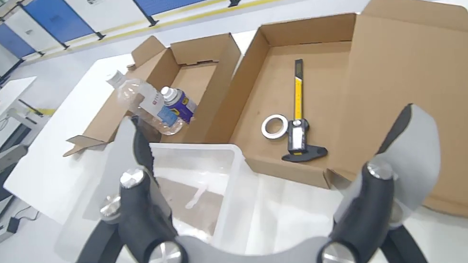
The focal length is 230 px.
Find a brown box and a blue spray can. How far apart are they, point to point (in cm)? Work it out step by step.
Brown box: at (425, 54), depth: about 35.5 cm
Blue spray can: at (175, 98), depth: about 43.9 cm
Gap in the image plane: about 43.2 cm
Depth gap = 43.9 - 35.5 = 8.4 cm
Total distance = sqrt(gap in the image plane^2 + depth gap^2) = sqrt(43.2^2 + 8.4^2) = 44.0 cm
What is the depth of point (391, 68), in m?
0.346
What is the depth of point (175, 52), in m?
0.654
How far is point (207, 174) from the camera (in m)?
0.423
